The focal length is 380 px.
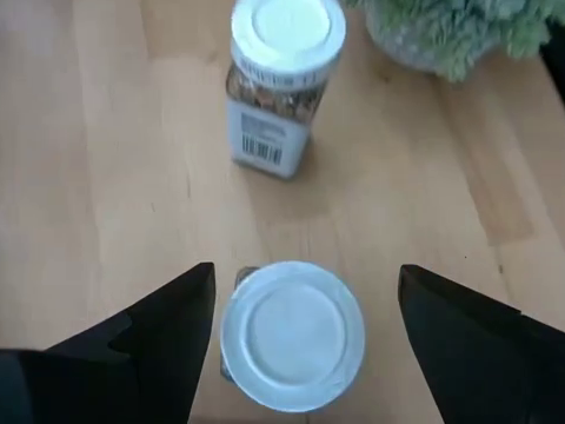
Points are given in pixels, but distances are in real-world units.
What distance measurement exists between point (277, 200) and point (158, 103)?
10.5 centimetres

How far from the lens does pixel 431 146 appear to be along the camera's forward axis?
0.265 m

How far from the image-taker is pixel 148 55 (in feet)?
0.865

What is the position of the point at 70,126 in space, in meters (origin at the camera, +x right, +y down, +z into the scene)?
(-0.140, -0.056, 0.242)

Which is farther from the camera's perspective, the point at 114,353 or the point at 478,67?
the point at 478,67

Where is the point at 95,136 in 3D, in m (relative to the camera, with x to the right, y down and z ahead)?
(-0.122, -0.050, 0.242)

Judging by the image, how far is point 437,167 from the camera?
261 mm

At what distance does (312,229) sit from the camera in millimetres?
240

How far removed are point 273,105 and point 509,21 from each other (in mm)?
124

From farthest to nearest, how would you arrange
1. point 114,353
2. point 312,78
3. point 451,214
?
point 451,214 > point 312,78 > point 114,353

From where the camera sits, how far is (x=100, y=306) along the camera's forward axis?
0.213 meters

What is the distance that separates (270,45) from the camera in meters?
0.144

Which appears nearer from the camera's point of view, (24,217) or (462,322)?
(462,322)

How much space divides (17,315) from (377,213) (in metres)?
0.223

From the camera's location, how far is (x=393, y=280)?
23.6 centimetres

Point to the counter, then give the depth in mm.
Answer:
(115, 177), 236 mm

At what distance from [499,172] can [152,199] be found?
23.1 cm

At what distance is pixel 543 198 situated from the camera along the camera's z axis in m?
0.262
